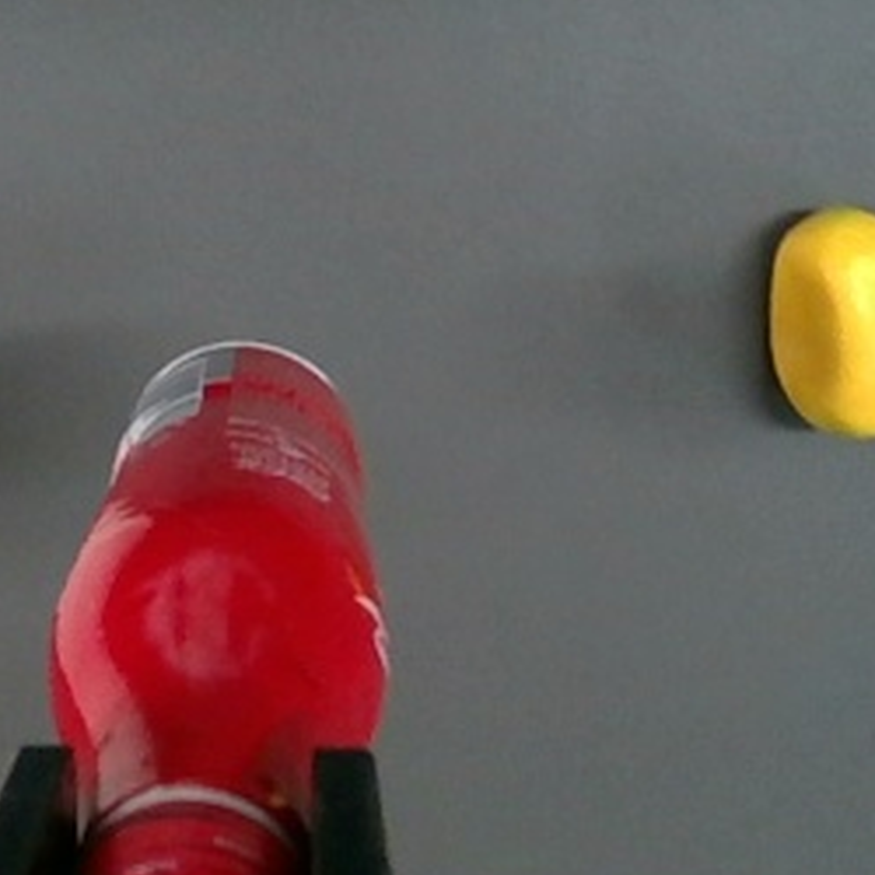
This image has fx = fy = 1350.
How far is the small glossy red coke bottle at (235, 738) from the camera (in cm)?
17.8
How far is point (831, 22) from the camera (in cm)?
45.8
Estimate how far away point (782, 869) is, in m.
0.569
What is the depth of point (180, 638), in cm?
17.3
